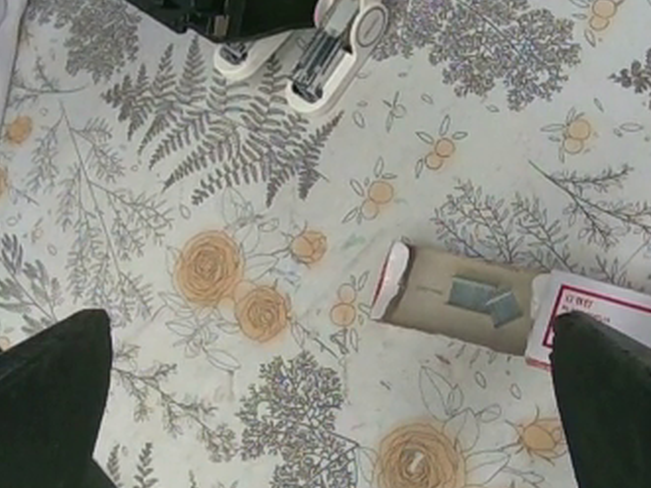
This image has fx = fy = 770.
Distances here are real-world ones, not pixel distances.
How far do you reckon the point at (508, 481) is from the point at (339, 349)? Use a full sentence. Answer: The real-world distance between the point at (508, 481) and the point at (339, 349) is approximately 9.4 cm.
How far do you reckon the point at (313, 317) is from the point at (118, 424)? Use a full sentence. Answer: The real-world distance between the point at (313, 317) and the point at (118, 424) is approximately 11.9 cm.
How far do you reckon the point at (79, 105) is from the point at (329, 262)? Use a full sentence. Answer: The real-world distance between the point at (79, 105) and the point at (329, 262) is approximately 19.8 cm.
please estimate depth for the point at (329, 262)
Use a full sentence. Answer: The point at (329, 262) has a depth from the camera of 37.1 cm.
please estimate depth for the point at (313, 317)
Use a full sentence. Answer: In camera coordinates, the point at (313, 317) has a depth of 36.7 cm.
